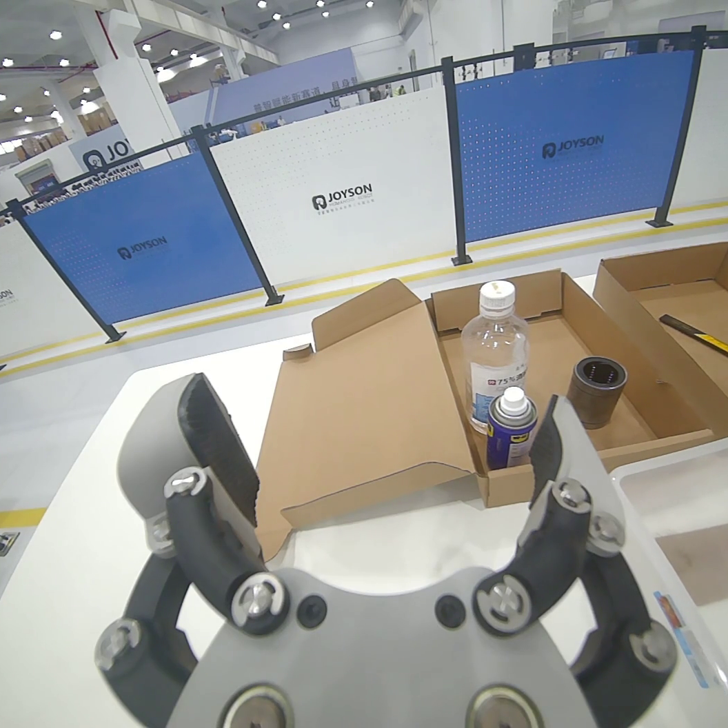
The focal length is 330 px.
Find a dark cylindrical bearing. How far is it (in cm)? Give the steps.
Position in the image: (598, 389)
Endpoints: (570, 382), (617, 401)
Apparent size = √((617 − 570)² + (401 − 382)²) = 51 px
Physical size ≈ 5.0 cm
Depth = focal length × physical size / apparent size = 330 × 5.0 / 51 = 32.4 cm
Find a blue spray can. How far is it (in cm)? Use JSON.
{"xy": [511, 431], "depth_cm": 29.8}
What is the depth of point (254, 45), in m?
2.049
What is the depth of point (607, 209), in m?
2.241
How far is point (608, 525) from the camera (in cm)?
7.8
